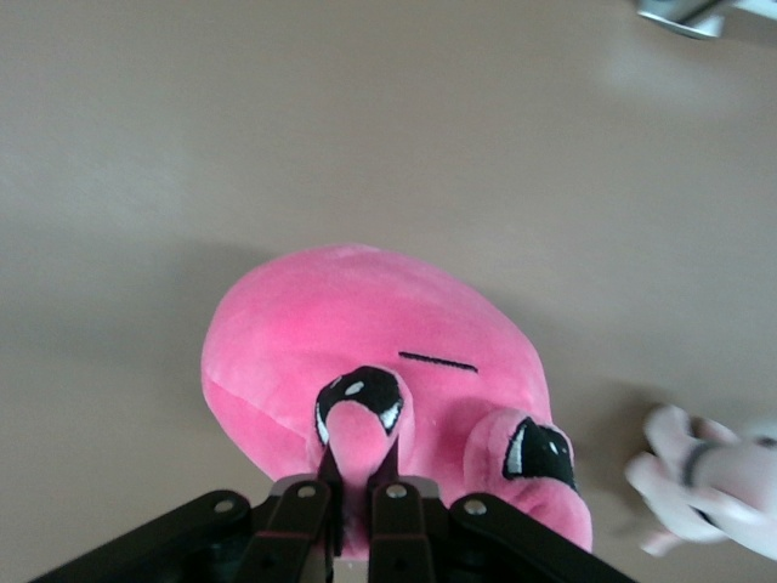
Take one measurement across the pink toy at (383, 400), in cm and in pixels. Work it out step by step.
Actual size ≈ 14.6 cm
Endpoints: (210, 407), (548, 394)
Apparent size = √((548 − 210)² + (407 − 394)²) = 338 px
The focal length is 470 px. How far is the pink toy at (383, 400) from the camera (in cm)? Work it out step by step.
Depth = focal length × actual size ÷ apparent size = 470 × 14.6 ÷ 338 = 20.3 cm
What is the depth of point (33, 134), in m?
0.378
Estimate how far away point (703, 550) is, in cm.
50.8
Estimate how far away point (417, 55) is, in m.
0.417
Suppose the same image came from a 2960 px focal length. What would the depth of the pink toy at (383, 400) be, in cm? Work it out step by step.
Depth = focal length × actual size ÷ apparent size = 2960 × 14.6 ÷ 338 = 127.9 cm
